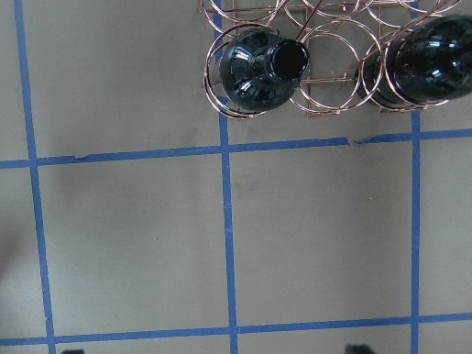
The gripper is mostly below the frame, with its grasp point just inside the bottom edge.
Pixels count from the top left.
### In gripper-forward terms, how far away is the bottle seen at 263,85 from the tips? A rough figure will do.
21 centimetres.

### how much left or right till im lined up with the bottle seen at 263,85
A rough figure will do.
6 centimetres to the right.

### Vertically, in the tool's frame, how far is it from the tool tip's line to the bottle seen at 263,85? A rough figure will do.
13 centimetres up.

